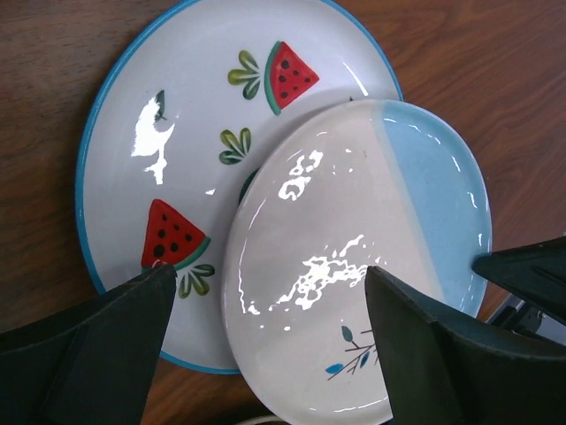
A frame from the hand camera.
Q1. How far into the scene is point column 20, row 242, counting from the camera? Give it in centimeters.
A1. Somewhere near 14 cm.

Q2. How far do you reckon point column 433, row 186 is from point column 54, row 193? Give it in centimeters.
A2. Just about 23 cm.

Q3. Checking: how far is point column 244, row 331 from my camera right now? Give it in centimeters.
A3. It's about 18 cm away.

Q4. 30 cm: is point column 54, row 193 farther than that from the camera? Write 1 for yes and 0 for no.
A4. 0

